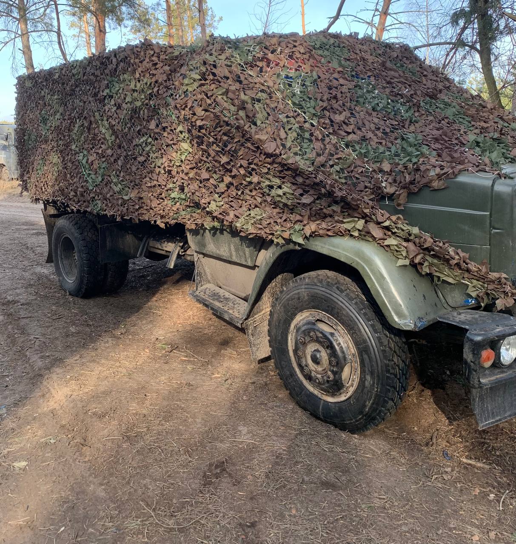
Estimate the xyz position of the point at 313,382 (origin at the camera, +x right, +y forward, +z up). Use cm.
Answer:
(35, 305, -71)

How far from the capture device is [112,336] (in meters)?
4.69

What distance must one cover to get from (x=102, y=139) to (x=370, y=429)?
3563 mm

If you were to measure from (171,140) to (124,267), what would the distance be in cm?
264

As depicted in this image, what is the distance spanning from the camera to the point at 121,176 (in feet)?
14.4

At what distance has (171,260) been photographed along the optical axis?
4.81 m

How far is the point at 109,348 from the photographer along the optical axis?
14.4 feet

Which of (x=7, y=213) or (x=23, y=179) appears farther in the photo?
(x=7, y=213)

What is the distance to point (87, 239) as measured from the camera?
221 inches

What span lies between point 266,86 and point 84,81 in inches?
95.6

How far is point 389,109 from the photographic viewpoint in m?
3.50

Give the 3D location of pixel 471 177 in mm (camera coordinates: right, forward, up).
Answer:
(1159, 2586, 510)

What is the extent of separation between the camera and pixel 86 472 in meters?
2.65

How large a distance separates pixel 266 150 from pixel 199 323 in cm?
251

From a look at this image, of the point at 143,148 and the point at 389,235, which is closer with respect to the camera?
the point at 389,235

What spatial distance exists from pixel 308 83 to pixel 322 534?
9.18ft

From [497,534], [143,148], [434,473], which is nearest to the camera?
[497,534]

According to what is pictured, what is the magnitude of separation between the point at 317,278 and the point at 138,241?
3.07 m

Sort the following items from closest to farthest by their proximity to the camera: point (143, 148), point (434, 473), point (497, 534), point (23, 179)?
point (497, 534), point (434, 473), point (143, 148), point (23, 179)

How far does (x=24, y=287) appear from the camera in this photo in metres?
6.41

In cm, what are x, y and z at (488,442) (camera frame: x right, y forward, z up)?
(140, 289, -103)

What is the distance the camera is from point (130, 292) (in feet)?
20.4

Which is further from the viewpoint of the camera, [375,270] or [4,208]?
[4,208]
